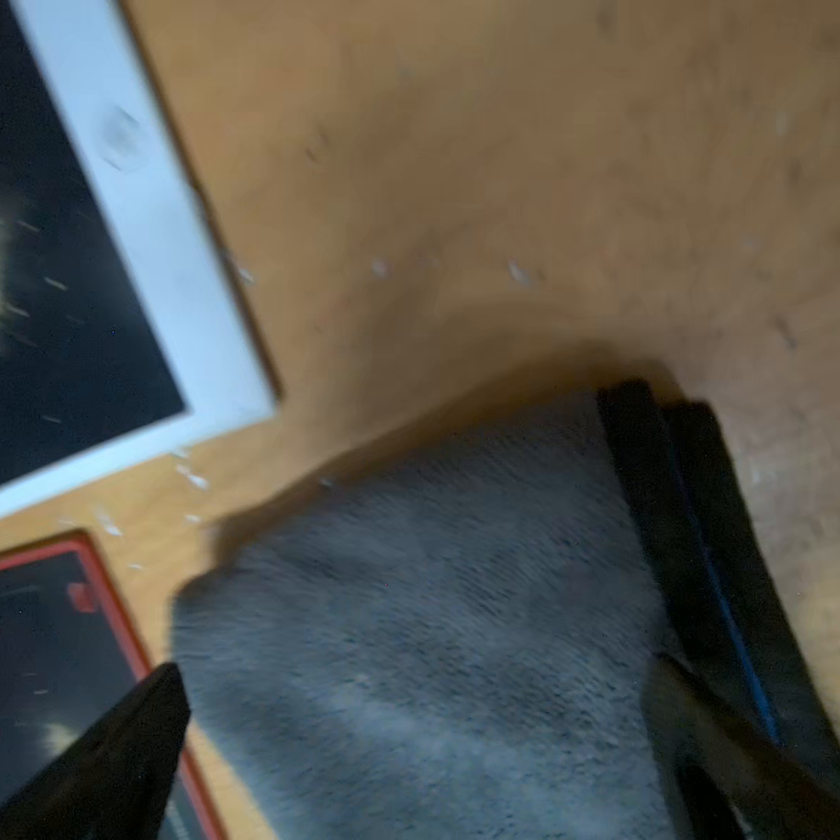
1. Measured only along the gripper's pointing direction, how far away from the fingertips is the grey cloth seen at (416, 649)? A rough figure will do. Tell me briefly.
I'd say 0.02 m.
